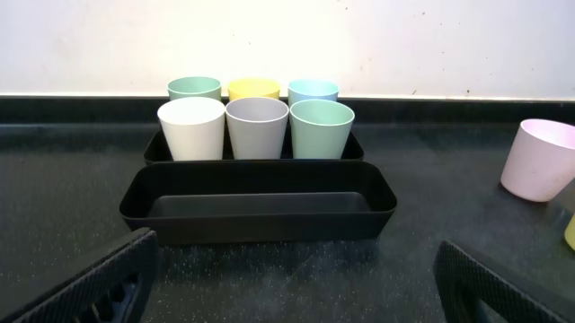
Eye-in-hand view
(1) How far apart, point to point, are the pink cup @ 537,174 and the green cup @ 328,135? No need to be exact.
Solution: 25 cm
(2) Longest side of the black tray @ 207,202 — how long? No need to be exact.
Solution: 26 cm
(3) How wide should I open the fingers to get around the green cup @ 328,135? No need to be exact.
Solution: 7 cm
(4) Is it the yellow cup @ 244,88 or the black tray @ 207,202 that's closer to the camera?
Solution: The black tray
